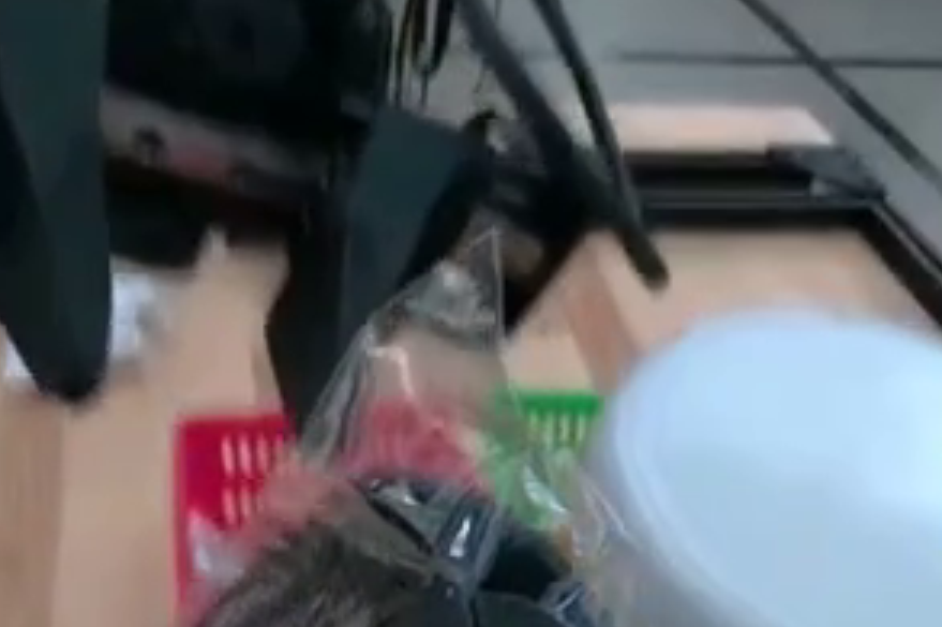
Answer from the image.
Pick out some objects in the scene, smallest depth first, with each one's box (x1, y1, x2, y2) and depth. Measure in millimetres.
1. red plastic basket: [174, 402, 479, 595], 417 mm
2. green plastic basket: [482, 389, 601, 527], 447 mm

